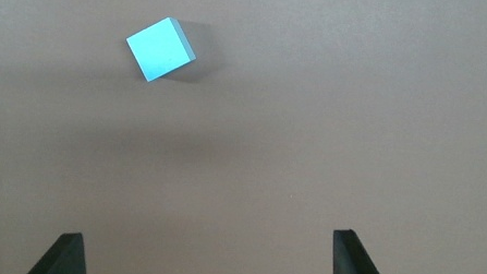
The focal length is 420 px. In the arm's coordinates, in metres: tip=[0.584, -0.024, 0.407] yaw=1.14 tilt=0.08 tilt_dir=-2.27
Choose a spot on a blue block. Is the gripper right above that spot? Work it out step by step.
Blue block: pixel (161, 48)
Spot straight below the gripper: (249, 97)
Error right in the picture ≈ -0.102 m
Error up in the picture ≈ 0.069 m
Picture right, in the arm's axes = (cos(yaw), sin(yaw)) = (cos(1.14), sin(1.14)) = (0.418, 0.909)
Picture up, in the arm's axes = (-sin(yaw), cos(yaw)) = (-0.909, 0.418)
Move = error right * picture right + error up * picture up = -0.102 * (0.418, 0.909) + 0.069 * (-0.909, 0.418) = (-0.105, -0.064) m
Goal = tip + move = (0.584, -0.024) + (-0.105, -0.064) = (0.479, -0.088) m
Distance to move = sqrt((-0.105)^2 + (-0.064)^2) = 0.123 m
Lined up (within 0.02 m)? 0.123 >= 0.02, so no
